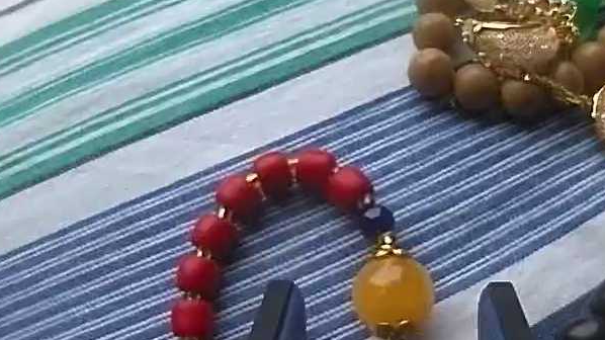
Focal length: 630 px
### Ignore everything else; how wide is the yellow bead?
1.7 cm

